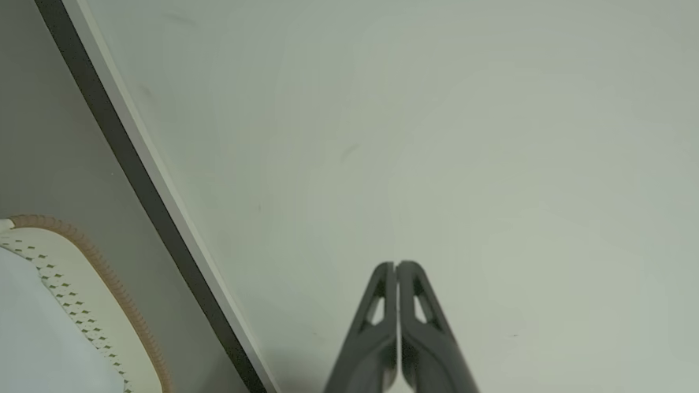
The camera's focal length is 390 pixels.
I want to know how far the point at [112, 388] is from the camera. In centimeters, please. approx. 46.2cm
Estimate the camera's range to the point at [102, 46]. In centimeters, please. approx. 58.2cm
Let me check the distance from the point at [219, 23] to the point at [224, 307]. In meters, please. approx. 0.495m
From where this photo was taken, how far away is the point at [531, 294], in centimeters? approx. 64.0cm
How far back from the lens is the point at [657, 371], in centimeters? approx. 65.7cm
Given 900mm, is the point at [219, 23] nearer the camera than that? yes
